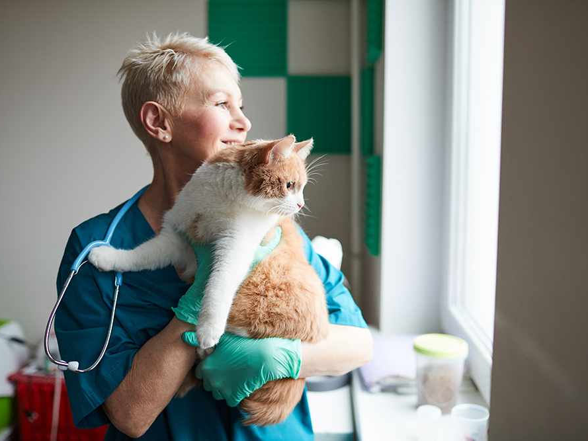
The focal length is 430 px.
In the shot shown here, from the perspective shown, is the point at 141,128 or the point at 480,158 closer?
the point at 141,128

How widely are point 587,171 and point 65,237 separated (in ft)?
9.37

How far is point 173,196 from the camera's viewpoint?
1072 mm

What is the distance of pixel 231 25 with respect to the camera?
250 centimetres

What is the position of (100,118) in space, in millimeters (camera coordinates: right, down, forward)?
(-1169, -619, 2596)

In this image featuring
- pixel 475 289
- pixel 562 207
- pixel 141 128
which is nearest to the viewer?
pixel 562 207

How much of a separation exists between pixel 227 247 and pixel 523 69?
1.91ft

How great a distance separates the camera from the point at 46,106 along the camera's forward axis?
8.53 ft

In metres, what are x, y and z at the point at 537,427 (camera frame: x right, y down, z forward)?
(0.26, 0.22, 0.45)

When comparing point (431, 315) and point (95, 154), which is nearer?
point (431, 315)

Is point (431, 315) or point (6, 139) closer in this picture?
point (431, 315)

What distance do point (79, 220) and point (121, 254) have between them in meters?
2.00

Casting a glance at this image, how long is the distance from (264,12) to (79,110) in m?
1.26

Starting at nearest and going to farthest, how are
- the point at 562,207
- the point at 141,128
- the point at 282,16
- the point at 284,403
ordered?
the point at 562,207
the point at 284,403
the point at 141,128
the point at 282,16

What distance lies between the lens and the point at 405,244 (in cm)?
194

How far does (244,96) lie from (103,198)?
3.51 ft

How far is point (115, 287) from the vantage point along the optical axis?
0.91 metres

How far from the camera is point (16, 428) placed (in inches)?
97.2

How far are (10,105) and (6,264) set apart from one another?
0.98m

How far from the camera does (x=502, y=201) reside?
0.52 m

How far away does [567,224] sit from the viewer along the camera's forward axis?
1.31 ft

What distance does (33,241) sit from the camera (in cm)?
269

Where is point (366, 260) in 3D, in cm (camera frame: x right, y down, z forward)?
(43, 24, 251)
